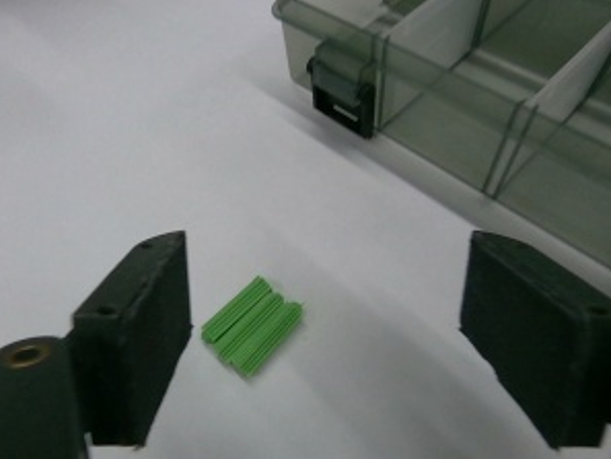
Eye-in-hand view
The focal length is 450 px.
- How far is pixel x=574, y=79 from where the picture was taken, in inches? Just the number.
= 5.4
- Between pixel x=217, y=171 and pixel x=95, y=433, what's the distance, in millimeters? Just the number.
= 117
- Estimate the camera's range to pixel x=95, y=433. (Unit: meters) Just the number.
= 0.065
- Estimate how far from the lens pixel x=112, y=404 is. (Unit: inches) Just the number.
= 2.5
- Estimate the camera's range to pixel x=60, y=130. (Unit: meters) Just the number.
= 0.192
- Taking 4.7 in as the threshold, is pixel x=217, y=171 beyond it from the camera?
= Yes
